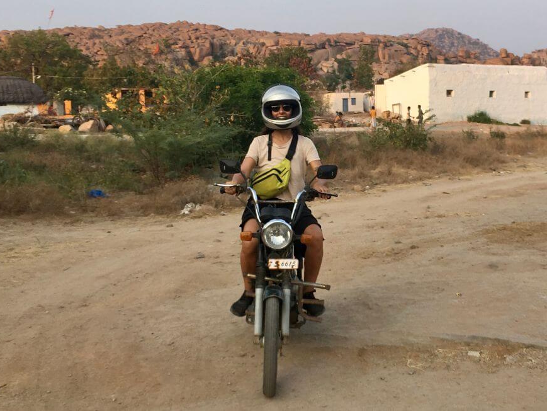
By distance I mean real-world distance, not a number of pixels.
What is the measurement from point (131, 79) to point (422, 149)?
1138 inches

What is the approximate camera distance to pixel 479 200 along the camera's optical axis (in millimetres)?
11185

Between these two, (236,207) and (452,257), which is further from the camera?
(236,207)

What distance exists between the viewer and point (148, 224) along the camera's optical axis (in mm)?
9592

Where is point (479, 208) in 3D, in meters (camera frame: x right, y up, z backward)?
(3.28, -0.05, -10.28)

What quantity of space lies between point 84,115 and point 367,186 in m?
19.4

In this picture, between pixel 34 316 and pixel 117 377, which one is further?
pixel 34 316

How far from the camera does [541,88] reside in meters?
44.1

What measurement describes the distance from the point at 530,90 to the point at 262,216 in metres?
44.4

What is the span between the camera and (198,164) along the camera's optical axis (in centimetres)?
1354

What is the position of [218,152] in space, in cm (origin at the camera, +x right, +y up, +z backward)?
(-119, 114, -1389)

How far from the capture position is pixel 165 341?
451cm

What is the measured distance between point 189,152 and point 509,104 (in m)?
35.7

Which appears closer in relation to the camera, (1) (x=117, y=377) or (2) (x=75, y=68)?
(1) (x=117, y=377)

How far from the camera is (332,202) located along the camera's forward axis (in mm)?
11578

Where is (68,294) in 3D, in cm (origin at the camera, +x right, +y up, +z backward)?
(-184, -80, -580)

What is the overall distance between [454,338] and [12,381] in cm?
281

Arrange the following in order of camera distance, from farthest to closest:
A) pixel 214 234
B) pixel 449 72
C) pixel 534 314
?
1. pixel 449 72
2. pixel 214 234
3. pixel 534 314

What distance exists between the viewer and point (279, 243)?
12.3 ft

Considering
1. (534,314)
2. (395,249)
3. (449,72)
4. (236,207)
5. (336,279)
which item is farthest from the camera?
(449,72)

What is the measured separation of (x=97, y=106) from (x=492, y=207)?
797 centimetres

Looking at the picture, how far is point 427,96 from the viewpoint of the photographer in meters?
41.6

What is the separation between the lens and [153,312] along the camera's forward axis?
17.1 ft
